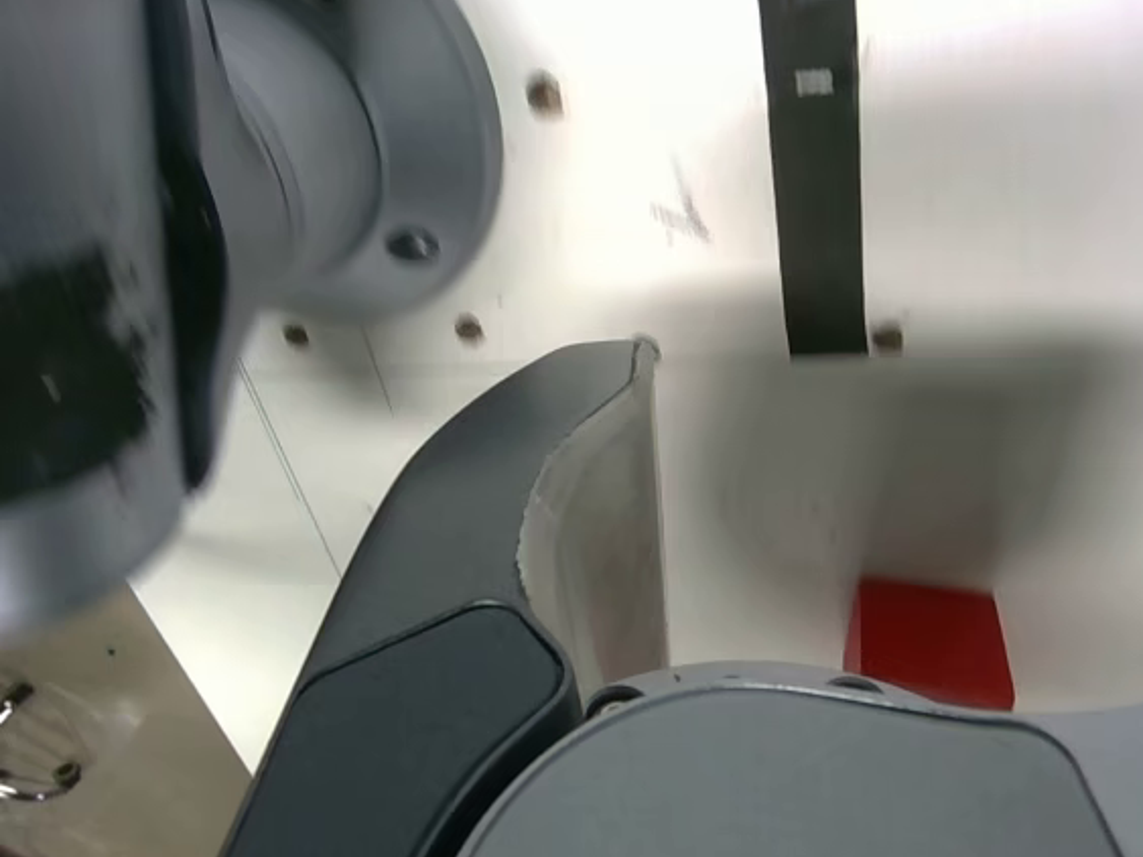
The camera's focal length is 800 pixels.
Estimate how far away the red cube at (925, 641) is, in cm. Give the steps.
Real span ≈ 4.3 cm
Opposite edges: (849, 630), (1006, 653)
Apparent span = √((1006 - 849)² + (653 - 630)²) = 159 px
Depth = focal length · real span / apparent span = 800 · 4.3 / 159 = 21.6 cm
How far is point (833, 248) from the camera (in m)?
0.192
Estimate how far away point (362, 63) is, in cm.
17.5
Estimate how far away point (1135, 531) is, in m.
0.216
